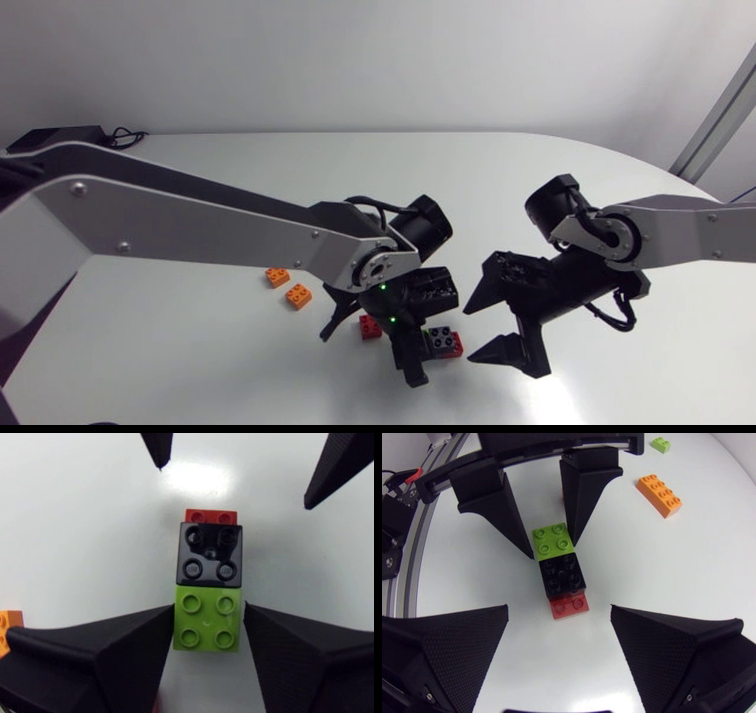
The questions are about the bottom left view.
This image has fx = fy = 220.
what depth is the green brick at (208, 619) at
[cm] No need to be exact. 9 cm
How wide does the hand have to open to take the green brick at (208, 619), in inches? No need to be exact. 1 in
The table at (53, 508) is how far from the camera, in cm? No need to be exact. 15 cm
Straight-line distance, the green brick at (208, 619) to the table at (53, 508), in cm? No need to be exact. 16 cm
